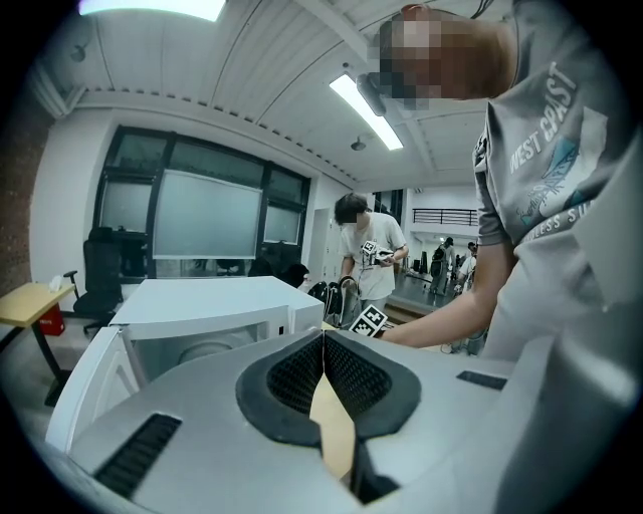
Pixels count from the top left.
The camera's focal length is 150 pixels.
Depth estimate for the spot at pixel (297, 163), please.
Roughly 2605mm from the viewpoint.
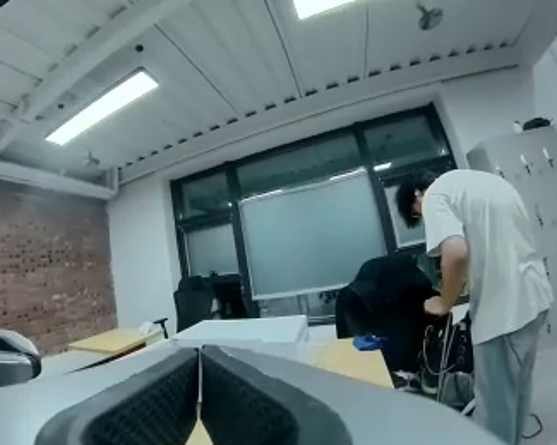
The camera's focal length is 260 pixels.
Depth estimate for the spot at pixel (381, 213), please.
Roughly 3060mm from the viewpoint.
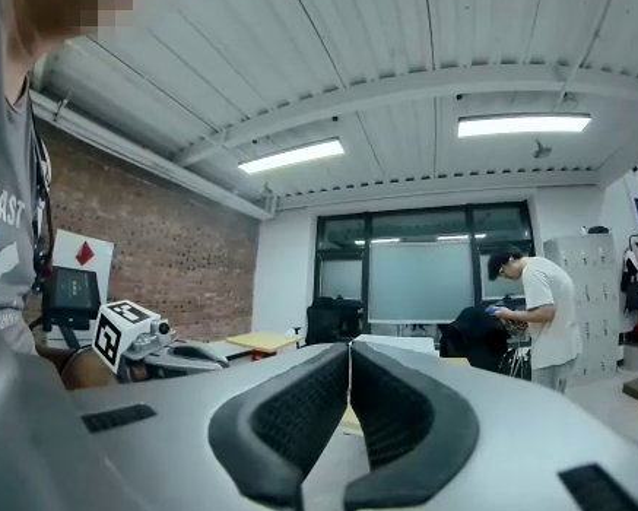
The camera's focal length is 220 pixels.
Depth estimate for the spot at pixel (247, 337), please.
Roughly 2379mm from the viewpoint.
